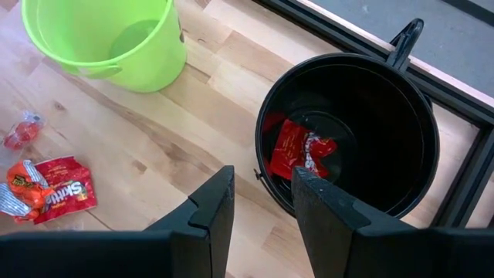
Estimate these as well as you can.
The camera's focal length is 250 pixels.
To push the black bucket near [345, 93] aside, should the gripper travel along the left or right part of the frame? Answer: right
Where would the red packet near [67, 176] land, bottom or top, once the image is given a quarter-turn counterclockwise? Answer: bottom
